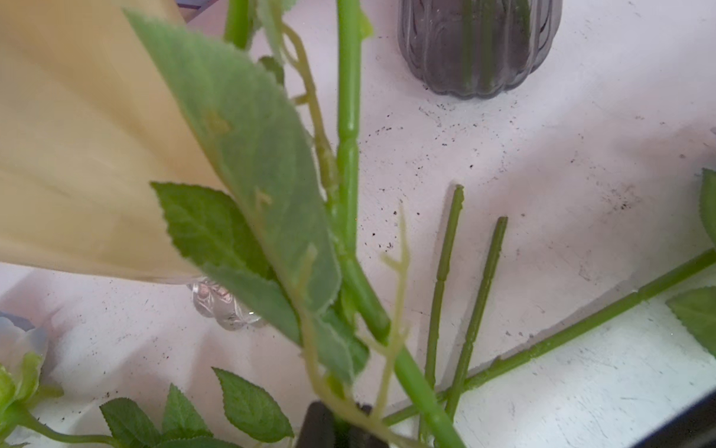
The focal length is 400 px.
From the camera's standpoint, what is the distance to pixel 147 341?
25.8cm

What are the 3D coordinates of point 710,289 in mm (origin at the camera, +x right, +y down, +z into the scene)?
(157, 27, 186)

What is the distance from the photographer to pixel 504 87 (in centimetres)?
26.1

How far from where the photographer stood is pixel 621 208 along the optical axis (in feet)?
0.749

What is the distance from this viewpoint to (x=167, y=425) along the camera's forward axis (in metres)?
0.211

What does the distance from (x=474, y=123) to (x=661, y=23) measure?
137mm

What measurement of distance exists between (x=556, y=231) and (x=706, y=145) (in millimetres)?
96

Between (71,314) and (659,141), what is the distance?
1.302 ft

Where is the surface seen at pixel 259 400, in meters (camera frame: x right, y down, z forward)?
(-0.048, 0.079, 0.193)

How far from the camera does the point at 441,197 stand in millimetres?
252

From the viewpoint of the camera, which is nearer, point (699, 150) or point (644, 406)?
point (644, 406)

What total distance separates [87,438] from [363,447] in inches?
8.67

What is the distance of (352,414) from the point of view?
85mm

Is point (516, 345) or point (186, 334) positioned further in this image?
point (186, 334)

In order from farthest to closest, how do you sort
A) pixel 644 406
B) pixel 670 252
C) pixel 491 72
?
pixel 491 72, pixel 670 252, pixel 644 406

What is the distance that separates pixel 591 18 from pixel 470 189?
0.148 meters

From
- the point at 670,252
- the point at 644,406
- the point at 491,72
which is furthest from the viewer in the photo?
the point at 491,72

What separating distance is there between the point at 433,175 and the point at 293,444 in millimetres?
168

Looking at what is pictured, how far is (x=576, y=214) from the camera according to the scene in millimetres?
232

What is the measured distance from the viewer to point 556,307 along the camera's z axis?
217 millimetres

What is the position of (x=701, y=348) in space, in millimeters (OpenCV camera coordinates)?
(163, 55, 199)

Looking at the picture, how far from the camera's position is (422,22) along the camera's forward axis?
24.7 cm

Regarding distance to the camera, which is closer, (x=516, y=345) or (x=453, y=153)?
(x=516, y=345)
